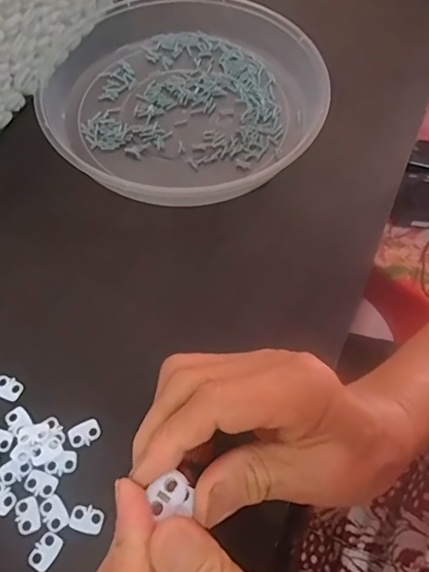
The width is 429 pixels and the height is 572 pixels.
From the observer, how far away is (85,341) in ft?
1.097

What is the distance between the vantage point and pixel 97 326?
1.115 ft

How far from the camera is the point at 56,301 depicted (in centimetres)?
35.1

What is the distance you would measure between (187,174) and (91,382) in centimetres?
18.2

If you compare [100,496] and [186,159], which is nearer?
[100,496]

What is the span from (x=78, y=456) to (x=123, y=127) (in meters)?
0.268

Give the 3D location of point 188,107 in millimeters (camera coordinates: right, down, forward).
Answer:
(-24, -159, 434)

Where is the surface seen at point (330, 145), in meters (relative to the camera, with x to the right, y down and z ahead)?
(0.097, -0.118, 0.412)

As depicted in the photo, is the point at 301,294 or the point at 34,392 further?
the point at 301,294

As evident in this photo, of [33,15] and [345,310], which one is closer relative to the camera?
[345,310]

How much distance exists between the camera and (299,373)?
20.6 cm

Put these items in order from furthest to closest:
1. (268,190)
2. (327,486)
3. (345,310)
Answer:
(268,190), (345,310), (327,486)

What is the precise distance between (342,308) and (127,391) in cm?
15.7

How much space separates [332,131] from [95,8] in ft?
0.851

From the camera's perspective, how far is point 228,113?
16.88 inches

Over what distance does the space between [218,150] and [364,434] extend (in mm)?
270

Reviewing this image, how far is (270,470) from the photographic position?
207mm

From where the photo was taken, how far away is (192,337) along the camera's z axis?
0.339m

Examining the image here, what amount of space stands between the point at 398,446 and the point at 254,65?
1.190 ft

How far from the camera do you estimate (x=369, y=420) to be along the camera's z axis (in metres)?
0.217

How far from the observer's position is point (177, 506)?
7.92 inches

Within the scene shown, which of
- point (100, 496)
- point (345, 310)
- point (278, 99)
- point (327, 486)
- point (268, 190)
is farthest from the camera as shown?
point (278, 99)

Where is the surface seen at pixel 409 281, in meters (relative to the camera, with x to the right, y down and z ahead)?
(0.279, -0.007, 0.712)
